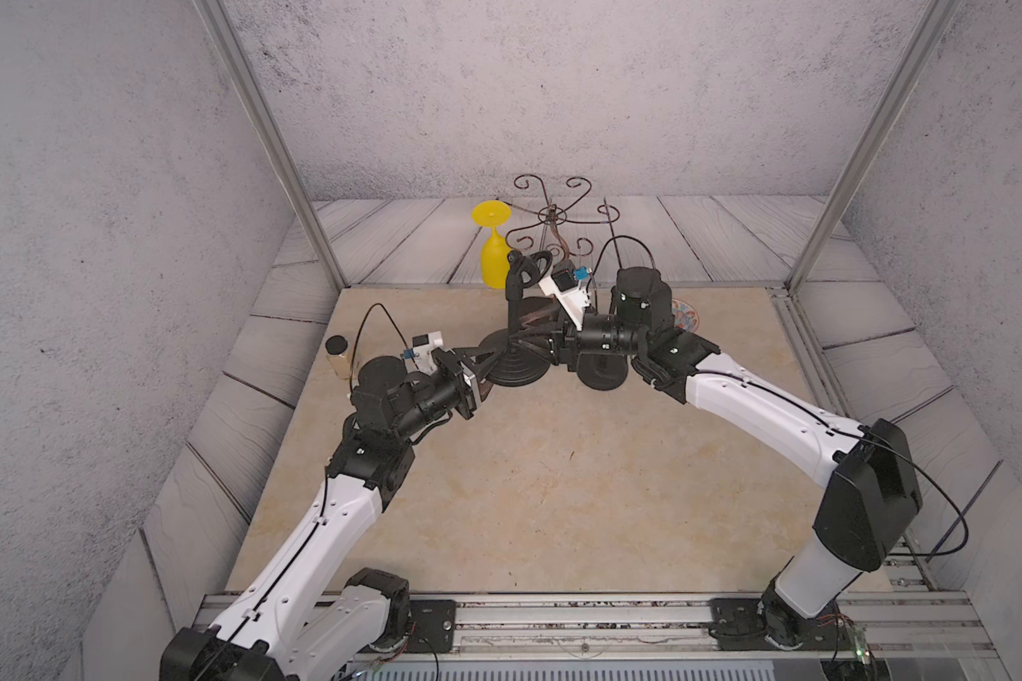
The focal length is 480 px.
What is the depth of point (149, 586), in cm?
66.8
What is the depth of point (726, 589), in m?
0.785
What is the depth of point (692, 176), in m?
1.046
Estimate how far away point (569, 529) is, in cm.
84.8
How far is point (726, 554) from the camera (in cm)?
81.9
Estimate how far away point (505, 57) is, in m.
0.864
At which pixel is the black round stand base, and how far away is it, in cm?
(606, 371), 106.4 cm
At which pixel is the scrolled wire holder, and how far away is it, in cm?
(558, 218), 92.1 cm
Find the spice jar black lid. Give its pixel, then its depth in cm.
(336, 344), 99.2 cm
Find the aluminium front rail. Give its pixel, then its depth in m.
(421, 630), 0.739 m
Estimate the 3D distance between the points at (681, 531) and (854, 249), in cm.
70.6
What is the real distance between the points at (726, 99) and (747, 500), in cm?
75.6
